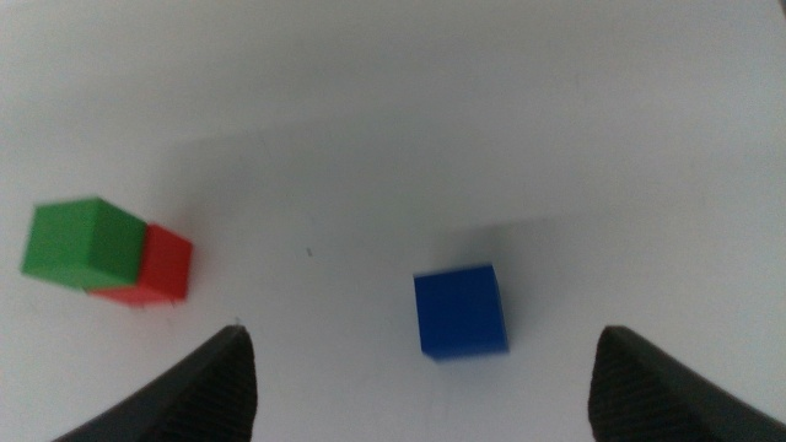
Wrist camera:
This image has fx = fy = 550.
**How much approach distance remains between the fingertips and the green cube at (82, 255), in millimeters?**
219 millimeters.

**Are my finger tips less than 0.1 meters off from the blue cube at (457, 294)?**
No.

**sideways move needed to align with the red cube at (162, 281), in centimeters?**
Left 17.8 centimeters.

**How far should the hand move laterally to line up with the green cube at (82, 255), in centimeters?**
Left 20.2 centimeters.

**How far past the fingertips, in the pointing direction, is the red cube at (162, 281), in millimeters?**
270 millimeters.

